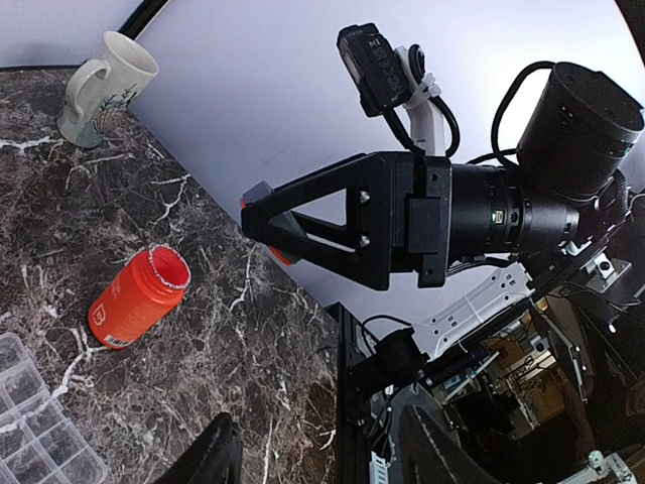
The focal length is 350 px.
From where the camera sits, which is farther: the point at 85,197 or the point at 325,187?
the point at 85,197

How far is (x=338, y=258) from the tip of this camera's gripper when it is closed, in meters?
0.091

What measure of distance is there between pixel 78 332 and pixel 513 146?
74.4 centimetres

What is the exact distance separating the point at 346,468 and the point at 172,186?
0.495m

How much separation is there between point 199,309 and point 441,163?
1.125 feet

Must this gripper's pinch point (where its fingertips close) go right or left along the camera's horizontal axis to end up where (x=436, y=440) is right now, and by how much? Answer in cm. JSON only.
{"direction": "right", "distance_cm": 2.7}

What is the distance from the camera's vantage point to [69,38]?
41.1 centimetres

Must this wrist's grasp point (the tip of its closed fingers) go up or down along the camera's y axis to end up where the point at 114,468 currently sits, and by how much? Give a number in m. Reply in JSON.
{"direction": "down", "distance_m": 0.120}

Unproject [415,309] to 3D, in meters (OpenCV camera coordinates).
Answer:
(0.233, 0.150, 0.760)

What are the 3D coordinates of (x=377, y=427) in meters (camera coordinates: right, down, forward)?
(0.109, 0.315, 0.530)

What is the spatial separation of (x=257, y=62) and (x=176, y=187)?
27.1 centimetres

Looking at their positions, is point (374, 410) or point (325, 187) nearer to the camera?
point (325, 187)

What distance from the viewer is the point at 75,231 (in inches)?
12.07

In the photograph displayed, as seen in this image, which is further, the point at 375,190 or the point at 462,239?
the point at 462,239

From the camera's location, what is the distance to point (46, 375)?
20.0cm

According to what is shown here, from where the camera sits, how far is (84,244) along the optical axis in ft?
1.011

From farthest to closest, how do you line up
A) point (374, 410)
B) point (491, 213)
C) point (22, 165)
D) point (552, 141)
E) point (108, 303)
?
point (374, 410), point (22, 165), point (108, 303), point (491, 213), point (552, 141)

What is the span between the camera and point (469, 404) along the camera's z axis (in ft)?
9.819

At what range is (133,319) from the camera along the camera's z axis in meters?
0.247

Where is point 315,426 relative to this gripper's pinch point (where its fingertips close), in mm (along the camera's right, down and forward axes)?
(0, 194, 334)

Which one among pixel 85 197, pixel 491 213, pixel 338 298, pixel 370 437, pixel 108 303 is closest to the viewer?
pixel 491 213

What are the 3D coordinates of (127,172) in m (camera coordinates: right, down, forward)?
(-0.265, -0.100, 0.437)

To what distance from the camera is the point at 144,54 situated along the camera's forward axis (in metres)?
0.380

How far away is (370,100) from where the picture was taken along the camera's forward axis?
0.182 m

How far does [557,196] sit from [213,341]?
0.369 metres

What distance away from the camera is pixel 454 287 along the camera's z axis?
0.728 meters

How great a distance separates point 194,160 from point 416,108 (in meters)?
0.561
